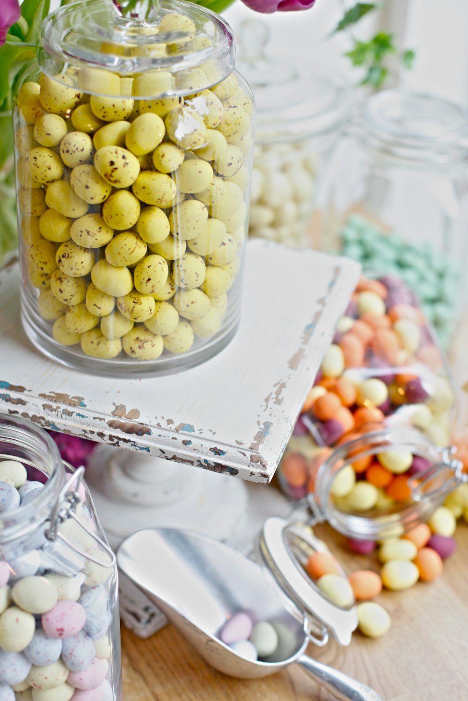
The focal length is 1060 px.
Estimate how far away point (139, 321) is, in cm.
63.1
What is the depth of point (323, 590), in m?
0.730
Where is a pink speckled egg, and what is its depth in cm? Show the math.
Location: (64, 619)
Opposite edges: (43, 629), (84, 610)
Span in the image = sqrt((84 - 43)^2 + (629 - 610)^2) = 45 px
Physical span: about 2.5 cm
Distance from the camera = focal length * physical span / span in the image = 1060 * 2.5 / 45 = 58.9 cm
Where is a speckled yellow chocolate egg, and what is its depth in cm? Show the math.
Location: (155, 189)
Opposite edges: (135, 181), (175, 196)
Span in the image = sqrt((175 - 135)^2 + (196 - 181)^2) = 43 px
Physical span: about 2.4 cm
Distance from the camera = focal length * physical span / span in the image = 1060 * 2.4 / 43 = 59.2 cm
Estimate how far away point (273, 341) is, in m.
0.703
